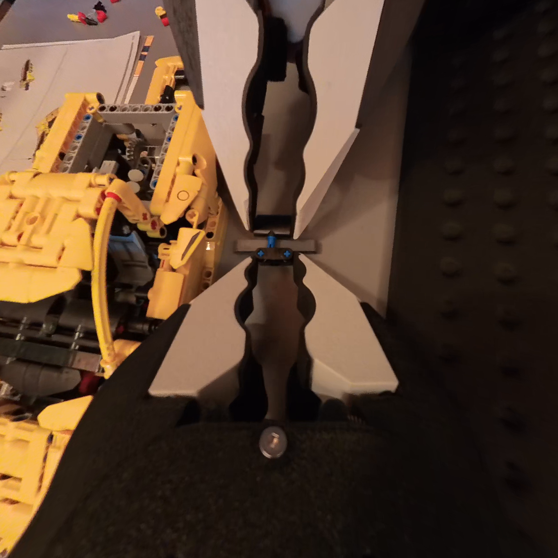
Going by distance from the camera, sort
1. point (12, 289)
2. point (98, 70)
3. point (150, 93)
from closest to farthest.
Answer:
point (12, 289)
point (150, 93)
point (98, 70)

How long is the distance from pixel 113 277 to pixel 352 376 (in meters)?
0.146

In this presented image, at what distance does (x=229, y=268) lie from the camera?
0.161m

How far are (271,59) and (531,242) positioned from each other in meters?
0.155

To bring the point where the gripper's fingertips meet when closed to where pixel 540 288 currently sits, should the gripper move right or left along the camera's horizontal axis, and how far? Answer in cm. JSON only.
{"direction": "right", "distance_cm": 12.4}

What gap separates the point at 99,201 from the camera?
0.105 meters

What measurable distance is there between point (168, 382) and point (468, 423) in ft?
0.409

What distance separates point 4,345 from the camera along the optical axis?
11.5 cm

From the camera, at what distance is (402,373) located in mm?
68

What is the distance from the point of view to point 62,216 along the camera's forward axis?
4.04 inches

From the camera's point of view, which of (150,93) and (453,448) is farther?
(150,93)

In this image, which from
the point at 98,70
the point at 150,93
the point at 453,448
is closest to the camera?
the point at 453,448

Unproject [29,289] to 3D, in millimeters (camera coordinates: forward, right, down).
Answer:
(94, -100, 4)

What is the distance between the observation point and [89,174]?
108 mm

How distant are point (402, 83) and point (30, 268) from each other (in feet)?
0.880

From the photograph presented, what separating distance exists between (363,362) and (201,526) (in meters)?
0.053

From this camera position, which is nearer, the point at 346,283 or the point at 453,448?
the point at 453,448

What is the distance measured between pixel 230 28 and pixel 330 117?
5.0cm

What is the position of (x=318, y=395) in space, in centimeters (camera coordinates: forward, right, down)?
(7.5, 1.3, 3.7)

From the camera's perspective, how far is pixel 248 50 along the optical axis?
93 mm

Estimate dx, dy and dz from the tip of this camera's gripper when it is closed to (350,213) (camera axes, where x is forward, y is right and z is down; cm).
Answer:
(0.9, 4.9, -3.1)

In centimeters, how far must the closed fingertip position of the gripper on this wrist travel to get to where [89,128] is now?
15.0

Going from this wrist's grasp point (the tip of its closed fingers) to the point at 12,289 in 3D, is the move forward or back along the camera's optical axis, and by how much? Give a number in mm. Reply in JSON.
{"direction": "back", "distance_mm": 57}

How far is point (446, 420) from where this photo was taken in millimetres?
57

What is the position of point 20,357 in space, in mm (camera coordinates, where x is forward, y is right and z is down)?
(112, -124, 38)

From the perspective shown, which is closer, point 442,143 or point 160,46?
point 442,143

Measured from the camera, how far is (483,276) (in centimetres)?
11.8
